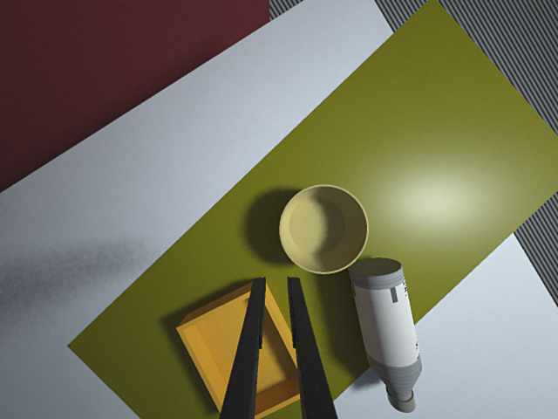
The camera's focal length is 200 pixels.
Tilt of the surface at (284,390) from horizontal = 90°
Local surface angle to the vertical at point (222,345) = 90°
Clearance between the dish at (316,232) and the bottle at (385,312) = 1.3 cm
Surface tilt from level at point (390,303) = 6°
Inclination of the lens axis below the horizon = 89°
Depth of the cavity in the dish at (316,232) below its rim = 3.9 cm
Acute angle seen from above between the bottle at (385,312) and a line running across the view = 78°
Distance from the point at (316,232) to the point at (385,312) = 11.4 cm
